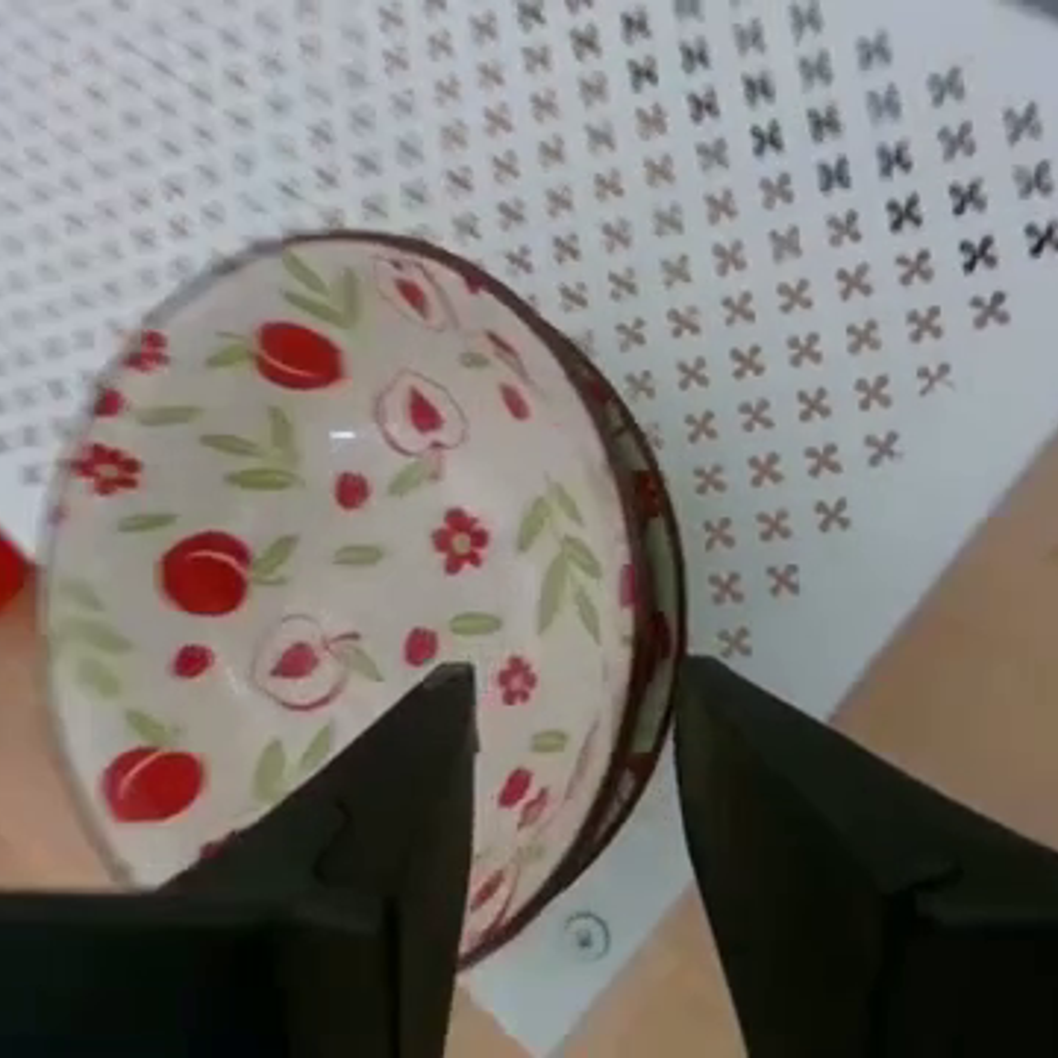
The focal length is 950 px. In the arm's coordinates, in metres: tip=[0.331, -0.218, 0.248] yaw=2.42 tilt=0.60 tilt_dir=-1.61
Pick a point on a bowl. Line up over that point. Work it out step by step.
Bowl: pixel (324, 357)
Where the gripper would land: (708, 662)
Offset right in the image ≈ -0.062 m
Offset up in the image ≈ 0.059 m
Image right, in the arm's axes = (cos(yaw), sin(yaw)) = (cos(2.42), sin(2.42)) = (-0.751, 0.661)
Image up, in the arm's axes = (-sin(yaw), cos(yaw)) = (-0.661, -0.751)
Move = offset right × image right + offset up × image up = -0.062 × (-0.751, 0.661) + 0.059 × (-0.661, -0.751) = (0.008, -0.085) m
Goal = tip + move = (0.331, -0.218) + (0.008, -0.085) = (0.339, -0.303) m
Distance to move = √(0.008² + (-0.085)²) = 0.085 m
Lined up to begin with (within 0.02 m)? 0.085 ≥ 0.02, so no
